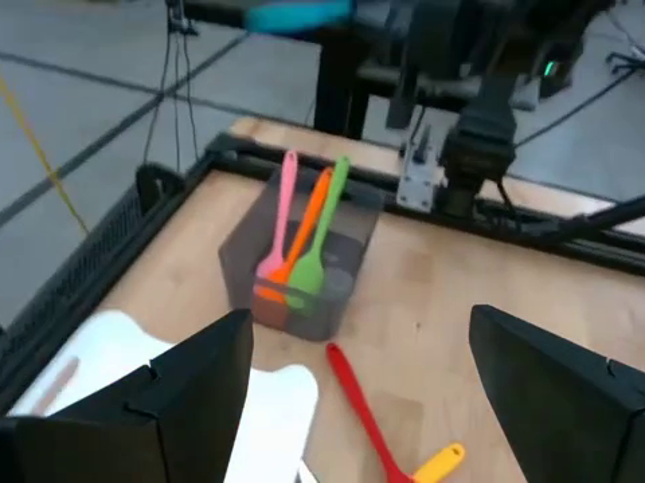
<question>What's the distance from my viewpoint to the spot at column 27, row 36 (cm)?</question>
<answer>303.7</answer>
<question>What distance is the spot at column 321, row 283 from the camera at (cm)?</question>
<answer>49.6</answer>
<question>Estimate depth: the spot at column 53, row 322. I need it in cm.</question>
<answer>41.6</answer>
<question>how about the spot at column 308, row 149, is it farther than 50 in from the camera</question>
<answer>no</answer>
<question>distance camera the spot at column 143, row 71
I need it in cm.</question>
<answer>284.6</answer>
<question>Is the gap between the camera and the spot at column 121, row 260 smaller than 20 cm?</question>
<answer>no</answer>
